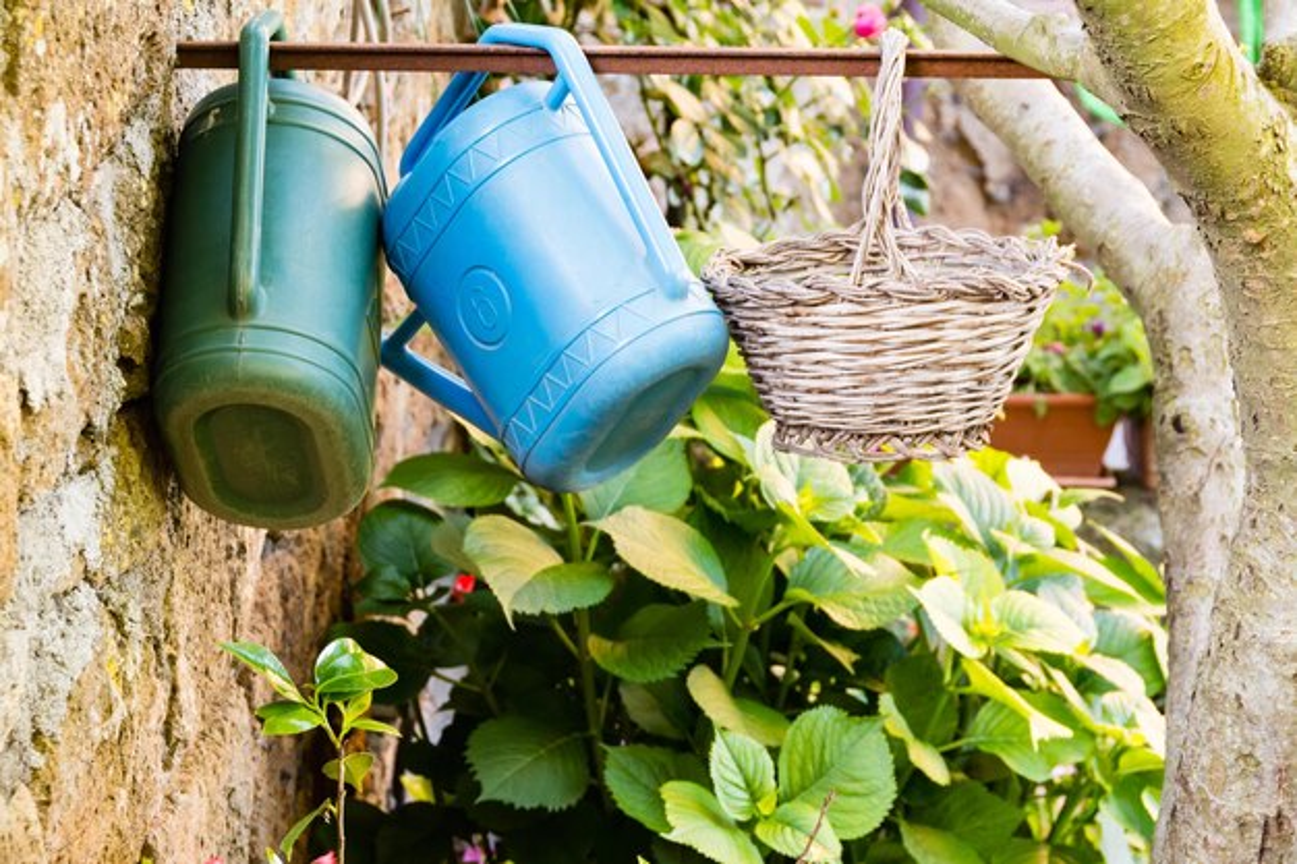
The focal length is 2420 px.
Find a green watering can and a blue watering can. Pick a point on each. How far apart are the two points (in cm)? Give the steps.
Green watering can: at (270, 299), depth ~ 171.6 cm
Blue watering can: at (548, 274), depth ~ 174.0 cm
Offset across the image ~ 19.7 cm
Depth offset = 174.0 - 171.6 = 2.4 cm
Distance = sqrt(offset across the image**2 + depth offset**2) = sqrt(19.7**2 + 2.4**2) = 19.8 cm
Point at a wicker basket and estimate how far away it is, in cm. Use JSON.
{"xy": [885, 318], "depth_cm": 172.2}
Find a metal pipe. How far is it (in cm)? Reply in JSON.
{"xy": [599, 61], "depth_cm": 183.7}
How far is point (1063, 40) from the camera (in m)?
1.84
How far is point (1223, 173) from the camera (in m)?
1.78
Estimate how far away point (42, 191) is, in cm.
158.6
